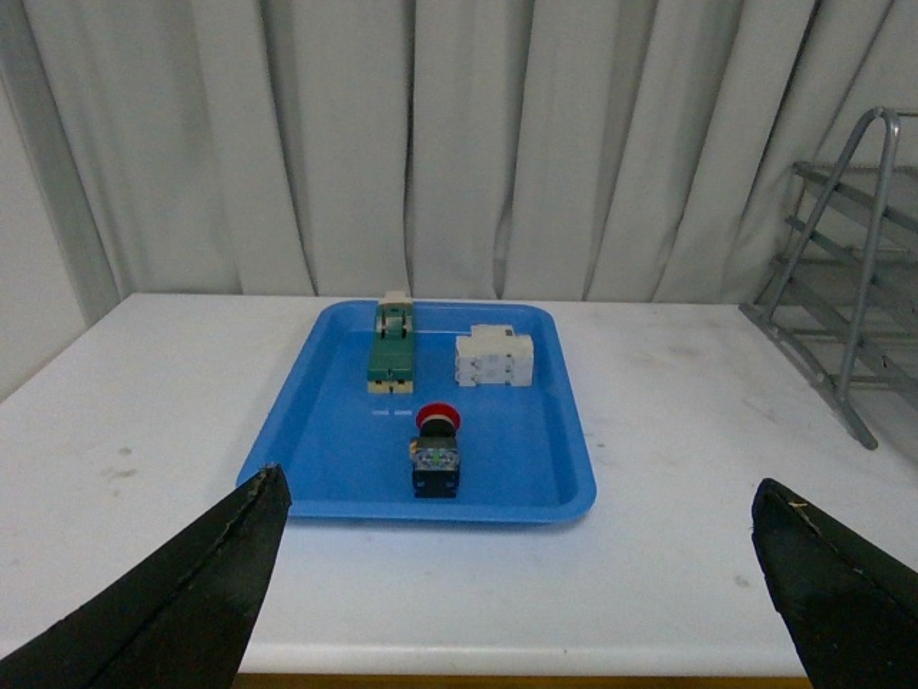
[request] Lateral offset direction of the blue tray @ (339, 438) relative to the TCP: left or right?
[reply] Looks like left.
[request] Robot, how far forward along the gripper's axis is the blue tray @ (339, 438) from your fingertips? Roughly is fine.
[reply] 33 cm or so.
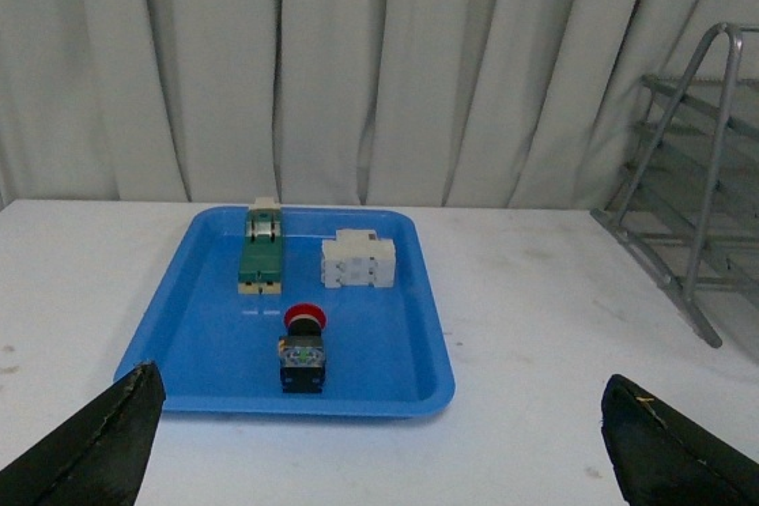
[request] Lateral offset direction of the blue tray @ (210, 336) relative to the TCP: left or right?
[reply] Looks like left.
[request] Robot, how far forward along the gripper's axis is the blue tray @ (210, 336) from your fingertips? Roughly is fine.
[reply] 33 cm or so.
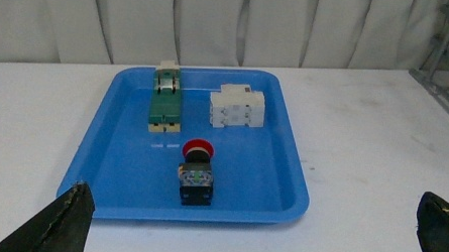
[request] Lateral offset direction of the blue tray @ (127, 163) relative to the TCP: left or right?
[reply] Looks like left.
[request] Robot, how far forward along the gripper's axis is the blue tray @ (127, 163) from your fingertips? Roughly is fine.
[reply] 33 cm or so.
